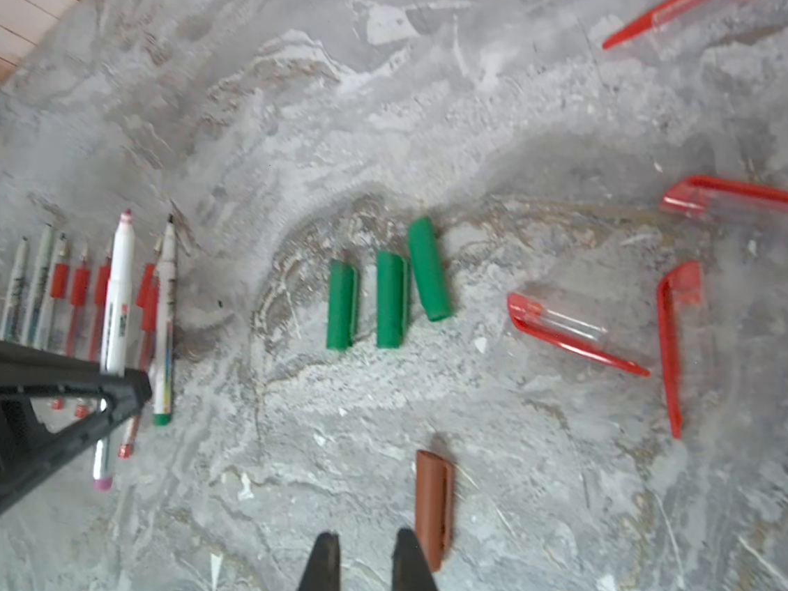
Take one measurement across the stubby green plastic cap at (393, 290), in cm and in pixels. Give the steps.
Actual size ≈ 4.1 cm
Opposite edges: (393, 253), (393, 348)
Apparent size = 348 - 253 = 95 px
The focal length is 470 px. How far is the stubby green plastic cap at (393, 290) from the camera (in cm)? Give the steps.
Depth = focal length · actual size / apparent size = 470 · 4.1 / 95 = 20.3 cm
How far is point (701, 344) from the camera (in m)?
0.151
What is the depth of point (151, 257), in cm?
36.2
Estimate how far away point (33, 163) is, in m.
0.551
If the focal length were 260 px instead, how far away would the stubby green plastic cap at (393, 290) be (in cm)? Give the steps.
Depth = focal length · actual size / apparent size = 260 · 4.1 / 95 = 11.2 cm
